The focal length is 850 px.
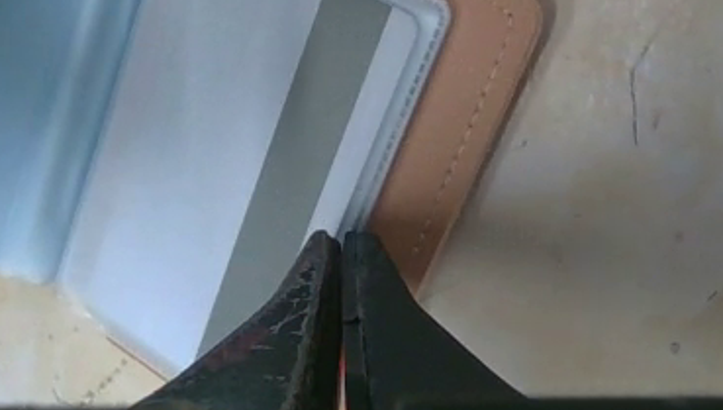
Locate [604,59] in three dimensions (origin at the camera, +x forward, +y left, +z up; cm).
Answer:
(13.2, -3.8, 2.3)

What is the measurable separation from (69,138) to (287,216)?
5.5 centimetres

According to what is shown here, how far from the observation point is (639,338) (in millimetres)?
139

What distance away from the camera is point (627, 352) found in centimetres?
14.0

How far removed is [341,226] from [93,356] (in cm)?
8.2

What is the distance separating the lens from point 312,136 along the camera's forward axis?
153 millimetres

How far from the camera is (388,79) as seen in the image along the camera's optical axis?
14.4 cm

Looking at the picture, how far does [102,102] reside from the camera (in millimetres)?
176

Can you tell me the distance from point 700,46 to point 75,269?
13.7cm

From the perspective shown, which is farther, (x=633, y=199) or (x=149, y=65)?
(x=149, y=65)

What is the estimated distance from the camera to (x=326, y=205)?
154 mm

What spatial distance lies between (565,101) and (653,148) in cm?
1.6

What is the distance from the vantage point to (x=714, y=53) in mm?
124

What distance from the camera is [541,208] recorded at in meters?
0.142

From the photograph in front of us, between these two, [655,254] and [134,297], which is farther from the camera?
[134,297]

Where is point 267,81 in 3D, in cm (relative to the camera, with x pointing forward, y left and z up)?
(15.6, 1.7, 2.3)
